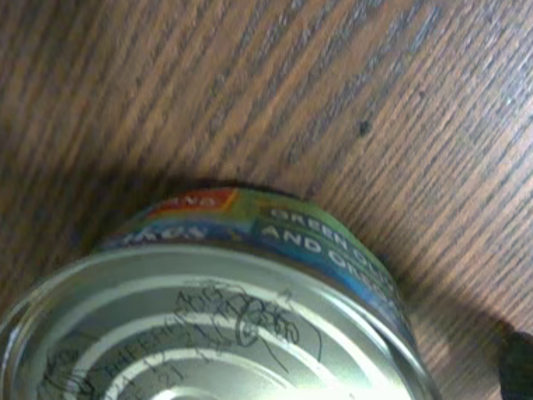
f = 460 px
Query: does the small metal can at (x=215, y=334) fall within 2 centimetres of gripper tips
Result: no
